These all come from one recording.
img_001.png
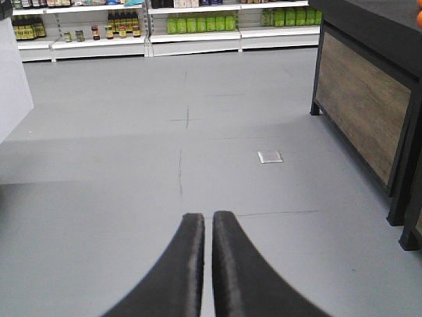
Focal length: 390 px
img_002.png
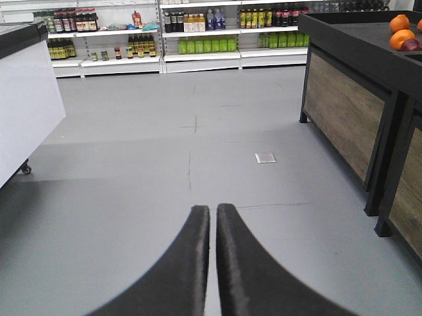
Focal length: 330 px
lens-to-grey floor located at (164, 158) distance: 211 centimeters.
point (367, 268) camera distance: 127 centimeters.
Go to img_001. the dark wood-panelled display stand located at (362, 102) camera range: 175 centimeters.
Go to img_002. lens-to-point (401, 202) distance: 122 centimeters.
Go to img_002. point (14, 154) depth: 139 centimeters.
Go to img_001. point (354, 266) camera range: 139 centimeters.
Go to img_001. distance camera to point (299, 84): 303 centimeters.
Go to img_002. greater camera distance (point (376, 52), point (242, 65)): Point (242, 65).
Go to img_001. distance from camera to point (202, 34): 395 centimeters.
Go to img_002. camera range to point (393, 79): 116 centimeters.
